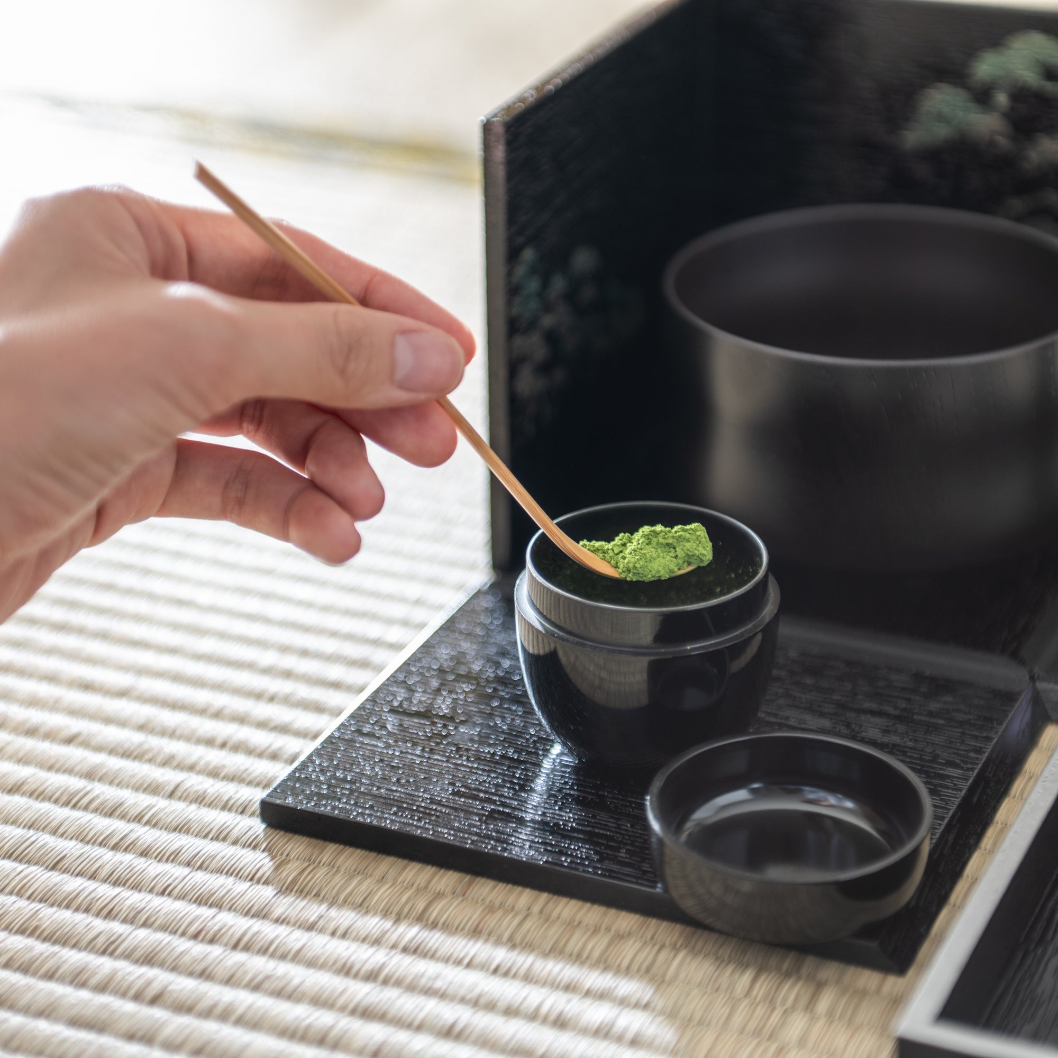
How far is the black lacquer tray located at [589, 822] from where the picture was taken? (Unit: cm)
57.3
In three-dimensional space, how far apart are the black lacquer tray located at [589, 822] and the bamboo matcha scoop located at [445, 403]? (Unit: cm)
11.8
